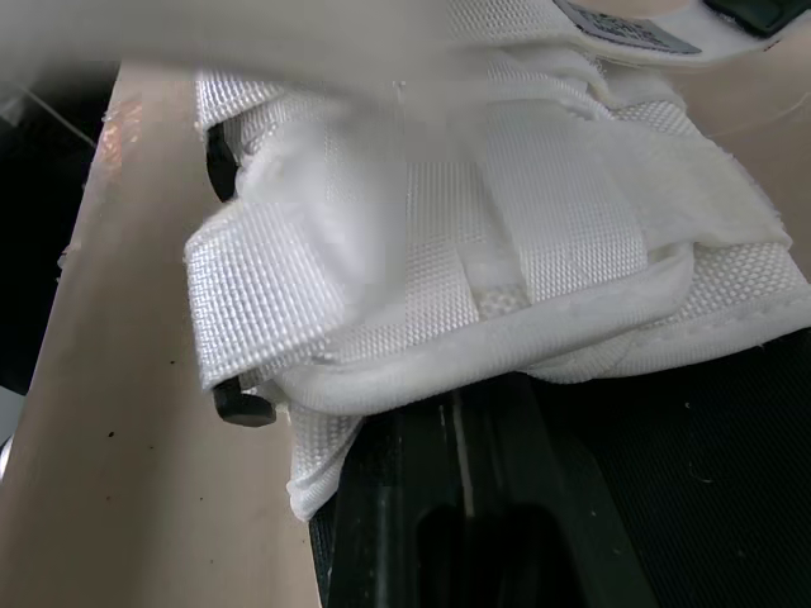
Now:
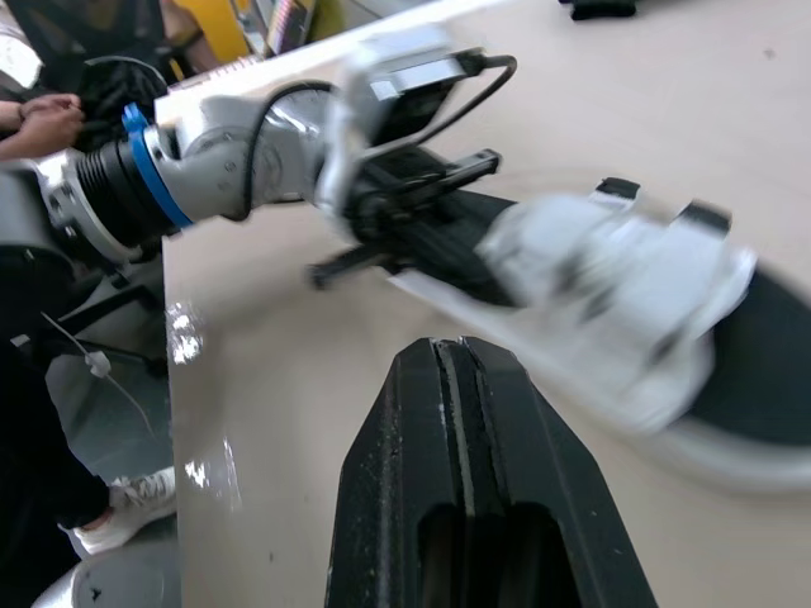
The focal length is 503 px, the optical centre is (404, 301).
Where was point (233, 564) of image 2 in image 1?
[55, 406]
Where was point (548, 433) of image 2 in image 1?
on the gripper
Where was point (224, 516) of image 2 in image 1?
[66, 347]
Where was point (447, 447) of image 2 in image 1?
on the gripper
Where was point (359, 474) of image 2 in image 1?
on the gripper
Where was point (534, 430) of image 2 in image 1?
on the gripper
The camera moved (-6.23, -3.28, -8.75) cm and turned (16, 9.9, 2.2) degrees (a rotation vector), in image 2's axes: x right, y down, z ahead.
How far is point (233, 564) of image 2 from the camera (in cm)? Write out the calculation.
In image 1: (55, 406)
Lens distortion: small
Corrected for the turn = (55, 406) rotated by (-16, -9.9, -2.2) degrees = (-142, 620)
Parallax in x = -142 - 233 = -375 px
Pixels from centre = -142 - 404 = -546 px
Depth = (focal length * move right - pixels from centre * move ahead) / parallax = (503 * (-6.23) - (-546) * (-8.75)) / (-375) = (-3133.69 - 4777.5) / (-375) = -7911.19 / (-375) = 21.1 cm
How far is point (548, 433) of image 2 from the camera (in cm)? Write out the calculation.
In image 1: it moves with the camera, so can't triangulate
Depth by eye ~ 6.6 cm
